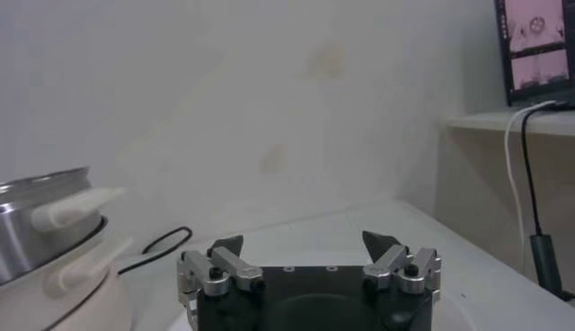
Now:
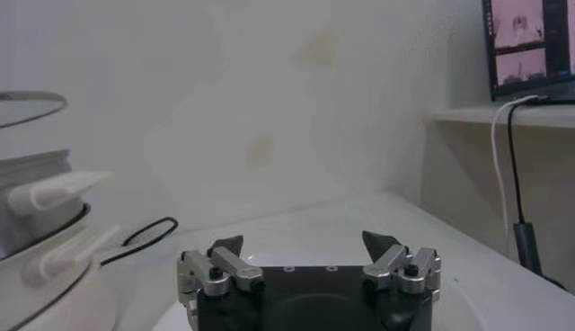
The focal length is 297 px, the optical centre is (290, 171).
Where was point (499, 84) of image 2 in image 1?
[516, 88]
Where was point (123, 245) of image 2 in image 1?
[143, 252]
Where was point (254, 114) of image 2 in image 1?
[265, 126]
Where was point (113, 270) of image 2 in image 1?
[130, 278]
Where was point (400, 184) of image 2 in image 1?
[413, 192]
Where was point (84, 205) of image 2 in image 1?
[102, 218]
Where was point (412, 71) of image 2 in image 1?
[424, 78]
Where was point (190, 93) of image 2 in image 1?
[203, 107]
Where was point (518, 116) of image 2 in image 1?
[533, 124]
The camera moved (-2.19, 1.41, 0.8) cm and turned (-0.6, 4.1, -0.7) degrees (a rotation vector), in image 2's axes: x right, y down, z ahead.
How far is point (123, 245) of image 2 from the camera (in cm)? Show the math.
In image 1: (143, 252)
Lens distortion: small
Without the rotation = (143, 252) rotated by (0.6, -4.1, 0.7) degrees = (115, 250)
Shift in x = 115 - 123 = -8 px, too small to triangulate
Estimated depth ≈ 61.2 cm
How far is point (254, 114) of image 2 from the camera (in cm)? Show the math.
In image 1: (265, 126)
Lens distortion: small
Without the rotation = (265, 126) rotated by (0.6, -4.1, 0.7) degrees = (244, 122)
Shift in x = 244 - 254 = -10 px
Pixels from centre = 244 - 290 = -46 px
Depth = (focal length × move right - pixels from centre × move ahead) / shift = (297 × (-2.19) - (-46) × 0.8) / (-10) = (-650.43 - (-36.8)) / (-10) = -613.63 / (-10) = 61.4 cm
